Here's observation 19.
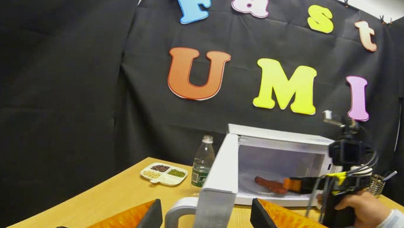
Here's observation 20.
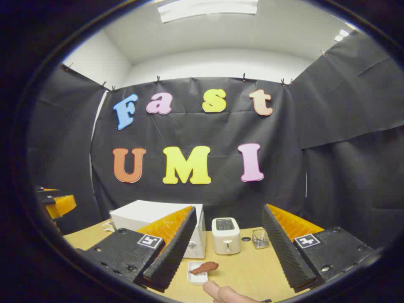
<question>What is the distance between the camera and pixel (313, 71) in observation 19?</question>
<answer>About 34.0 in</answer>
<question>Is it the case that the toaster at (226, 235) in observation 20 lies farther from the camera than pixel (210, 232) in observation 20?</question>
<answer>Nope</answer>
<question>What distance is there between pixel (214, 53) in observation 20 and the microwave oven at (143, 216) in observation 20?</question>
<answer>About 79.0 in</answer>
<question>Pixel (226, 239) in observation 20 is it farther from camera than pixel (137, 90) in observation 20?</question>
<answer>Nope</answer>
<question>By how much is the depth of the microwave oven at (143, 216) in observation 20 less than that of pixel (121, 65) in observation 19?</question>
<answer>14.0 in</answer>
